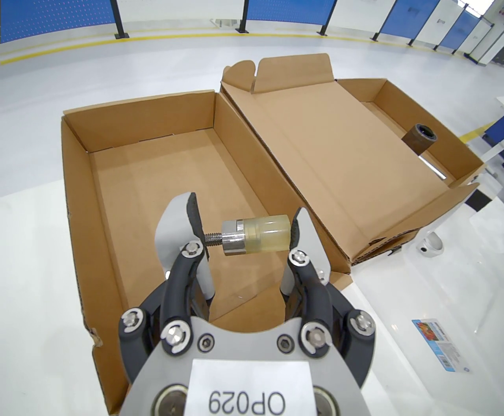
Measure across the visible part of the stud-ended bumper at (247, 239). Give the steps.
Physical size ≈ 2.6 cm
Opposite edges: (246, 218), (249, 254)
Size in the image = √((249 - 246)² + (254 - 218)²) = 36 px
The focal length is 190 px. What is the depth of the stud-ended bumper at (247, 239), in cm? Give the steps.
Distance from the camera = focal length · physical size / size in the image = 190 · 2.6 / 36 = 13.7 cm
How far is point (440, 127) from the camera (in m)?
0.406
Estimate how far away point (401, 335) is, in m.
0.220
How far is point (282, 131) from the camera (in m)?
0.287
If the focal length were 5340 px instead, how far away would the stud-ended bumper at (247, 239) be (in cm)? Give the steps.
Distance from the camera = focal length · physical size / size in the image = 5340 · 2.6 / 36 = 385.7 cm
